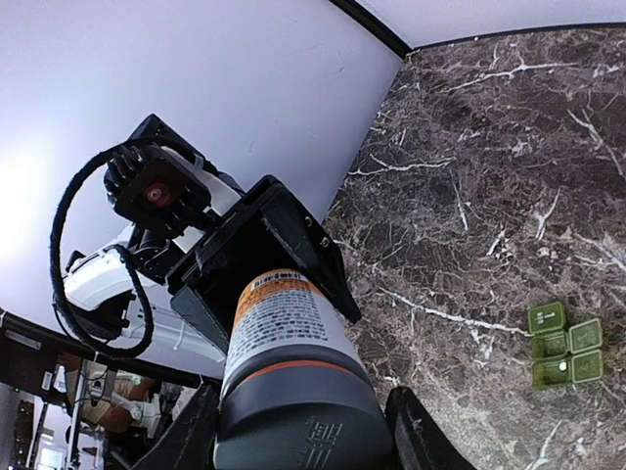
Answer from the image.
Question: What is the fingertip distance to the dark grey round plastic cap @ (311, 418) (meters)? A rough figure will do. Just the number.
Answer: 0.02

